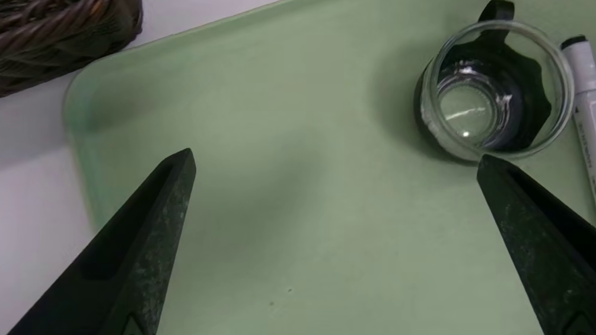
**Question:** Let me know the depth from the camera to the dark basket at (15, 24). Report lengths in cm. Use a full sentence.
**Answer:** By my estimate, the dark basket at (15, 24) is 16.3 centimetres from the camera.

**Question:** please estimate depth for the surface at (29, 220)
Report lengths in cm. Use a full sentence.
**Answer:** The estimated depth of the surface at (29, 220) from the camera is 25.0 centimetres.

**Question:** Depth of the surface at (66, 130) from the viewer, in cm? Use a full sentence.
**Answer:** The z-distance from the camera to the surface at (66, 130) is 25.4 centimetres.

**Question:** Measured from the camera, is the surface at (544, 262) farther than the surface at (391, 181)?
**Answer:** No

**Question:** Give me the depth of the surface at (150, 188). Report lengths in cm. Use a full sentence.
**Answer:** The surface at (150, 188) sits 10.2 centimetres from the camera.

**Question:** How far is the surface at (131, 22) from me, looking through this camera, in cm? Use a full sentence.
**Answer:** In this image, the depth of the surface at (131, 22) is roughly 23.4 centimetres.

